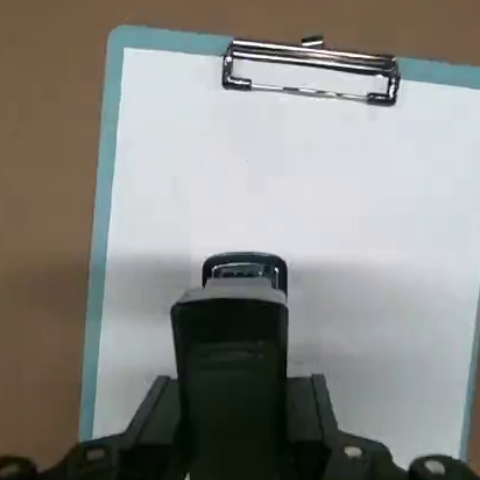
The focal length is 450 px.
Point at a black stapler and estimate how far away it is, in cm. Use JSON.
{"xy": [232, 344], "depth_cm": 11.4}
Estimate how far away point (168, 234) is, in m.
0.246
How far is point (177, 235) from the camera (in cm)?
24.6
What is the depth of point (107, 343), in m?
0.247
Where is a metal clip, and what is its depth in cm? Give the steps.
Location: (310, 70)
Endpoints: (222, 58), (400, 77)
Apparent size = √((400 − 222)² + (77 − 58)²) = 179 px
True size ≈ 9.6 cm
Depth = focal length × true size / apparent size = 450 × 9.6 / 179 = 24.1 cm
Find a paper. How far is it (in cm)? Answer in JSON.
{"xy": [358, 193], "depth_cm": 25.0}
